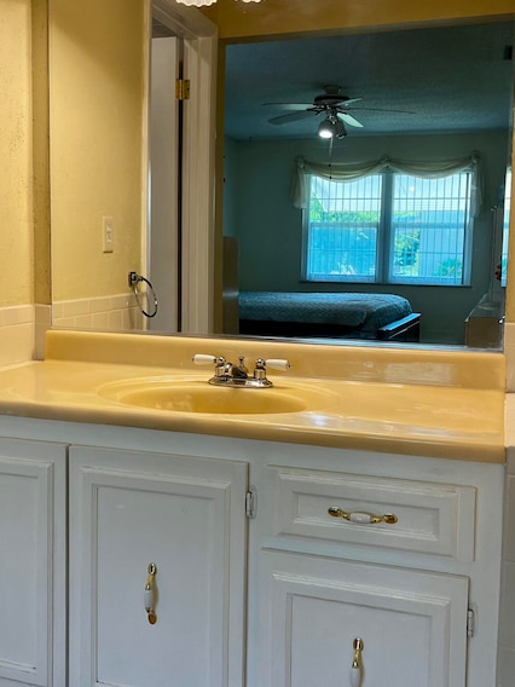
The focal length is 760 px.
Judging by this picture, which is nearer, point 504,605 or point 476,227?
point 504,605

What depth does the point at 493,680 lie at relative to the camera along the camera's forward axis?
4.42 feet

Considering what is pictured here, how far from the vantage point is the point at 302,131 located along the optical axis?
1826mm

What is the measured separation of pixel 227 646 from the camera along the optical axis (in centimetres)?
148

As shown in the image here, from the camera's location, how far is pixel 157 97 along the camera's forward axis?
2.00 m

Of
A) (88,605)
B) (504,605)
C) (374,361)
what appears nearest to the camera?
(504,605)

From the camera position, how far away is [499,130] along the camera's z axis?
5.79 feet

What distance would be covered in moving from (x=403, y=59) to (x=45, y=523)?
1.31 meters

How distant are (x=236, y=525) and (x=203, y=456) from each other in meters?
0.14

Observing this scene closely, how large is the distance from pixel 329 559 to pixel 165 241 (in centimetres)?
99

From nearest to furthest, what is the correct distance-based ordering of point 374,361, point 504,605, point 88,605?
point 504,605
point 88,605
point 374,361

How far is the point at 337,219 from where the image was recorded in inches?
72.6

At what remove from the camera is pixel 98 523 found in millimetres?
1543

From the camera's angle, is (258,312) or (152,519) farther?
(258,312)

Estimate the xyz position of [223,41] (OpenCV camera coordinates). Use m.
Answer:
(-0.09, -0.77, 1.92)

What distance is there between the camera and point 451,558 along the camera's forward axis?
4.43 ft

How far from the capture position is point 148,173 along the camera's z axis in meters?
2.04

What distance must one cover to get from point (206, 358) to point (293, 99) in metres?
0.66

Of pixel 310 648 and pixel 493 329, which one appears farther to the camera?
pixel 493 329

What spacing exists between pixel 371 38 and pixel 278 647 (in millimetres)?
1358

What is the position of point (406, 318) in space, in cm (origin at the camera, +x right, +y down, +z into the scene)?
(36, -6, 185)

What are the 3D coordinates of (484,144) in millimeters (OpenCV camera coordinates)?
(516, -454, 1763)

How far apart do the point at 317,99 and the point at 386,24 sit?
23 cm
